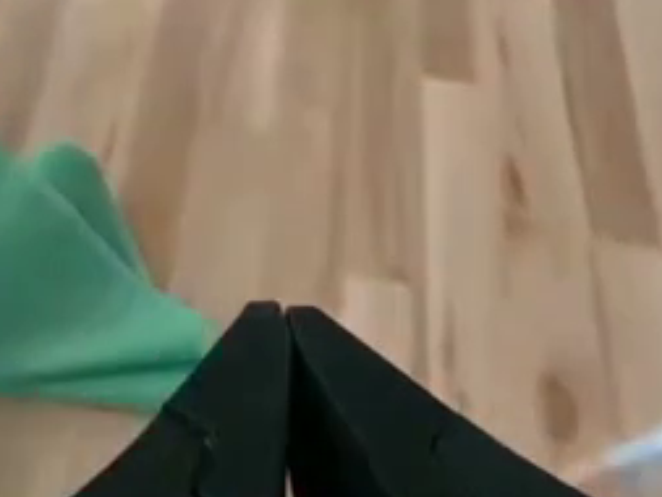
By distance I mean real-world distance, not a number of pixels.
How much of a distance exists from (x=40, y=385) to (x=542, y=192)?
30.0 cm

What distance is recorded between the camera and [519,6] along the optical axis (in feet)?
1.914

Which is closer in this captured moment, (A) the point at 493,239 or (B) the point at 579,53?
(A) the point at 493,239

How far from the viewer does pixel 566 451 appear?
43.0 centimetres

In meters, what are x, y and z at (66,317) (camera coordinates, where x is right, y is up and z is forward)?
(-0.127, -0.033, 0.395)

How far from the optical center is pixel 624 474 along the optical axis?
1.410 feet

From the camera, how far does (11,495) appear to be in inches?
14.24

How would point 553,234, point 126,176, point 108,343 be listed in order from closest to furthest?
point 108,343 < point 126,176 < point 553,234

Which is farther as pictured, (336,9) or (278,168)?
(336,9)

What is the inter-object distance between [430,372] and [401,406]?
362 millimetres

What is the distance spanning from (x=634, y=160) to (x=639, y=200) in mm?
28

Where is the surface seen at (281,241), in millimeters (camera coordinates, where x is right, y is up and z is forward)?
(-28, 4, 455)

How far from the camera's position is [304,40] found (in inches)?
20.90

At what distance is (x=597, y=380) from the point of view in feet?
1.486

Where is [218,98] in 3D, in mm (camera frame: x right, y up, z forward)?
(-68, 89, 496)

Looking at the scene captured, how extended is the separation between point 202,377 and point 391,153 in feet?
1.397

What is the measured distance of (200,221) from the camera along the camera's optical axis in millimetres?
451

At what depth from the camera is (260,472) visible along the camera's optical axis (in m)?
0.066

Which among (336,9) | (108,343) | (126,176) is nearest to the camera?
(108,343)

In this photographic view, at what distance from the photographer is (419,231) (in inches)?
18.79

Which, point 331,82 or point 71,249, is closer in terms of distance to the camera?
point 71,249

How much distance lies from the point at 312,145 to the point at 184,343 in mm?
153
